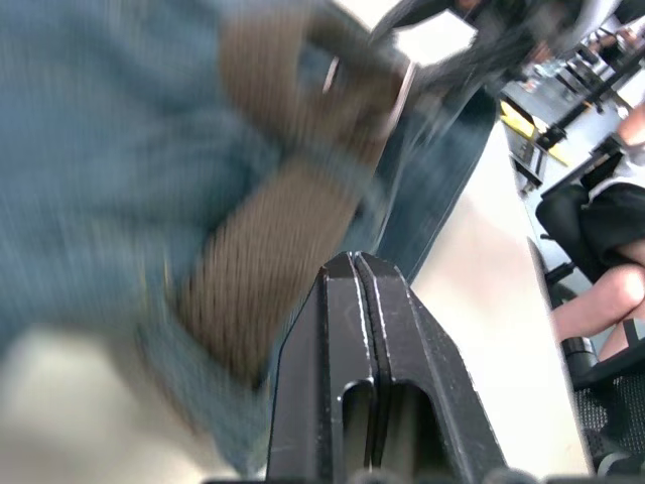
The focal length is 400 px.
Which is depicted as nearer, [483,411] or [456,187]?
[483,411]

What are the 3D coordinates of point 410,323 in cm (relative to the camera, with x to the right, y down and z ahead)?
(1.5, 1.4, 6.7)

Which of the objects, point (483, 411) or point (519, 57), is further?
point (519, 57)

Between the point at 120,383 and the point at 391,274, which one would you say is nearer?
the point at 391,274

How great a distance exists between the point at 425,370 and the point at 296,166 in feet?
0.339

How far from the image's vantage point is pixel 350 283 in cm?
7.3

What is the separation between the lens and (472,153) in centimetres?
26.4

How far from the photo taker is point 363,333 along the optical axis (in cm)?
6.5

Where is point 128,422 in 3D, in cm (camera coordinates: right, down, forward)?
(-5.1, 4.8, 10.4)

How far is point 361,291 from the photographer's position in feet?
0.237

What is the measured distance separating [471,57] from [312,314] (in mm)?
183

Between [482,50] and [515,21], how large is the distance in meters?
0.020

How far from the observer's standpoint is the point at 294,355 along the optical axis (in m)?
0.062

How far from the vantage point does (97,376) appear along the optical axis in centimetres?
10.5

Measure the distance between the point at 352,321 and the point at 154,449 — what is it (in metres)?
0.074

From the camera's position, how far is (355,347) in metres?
0.062

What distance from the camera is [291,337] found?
2.58 inches

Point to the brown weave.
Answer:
(271,263)
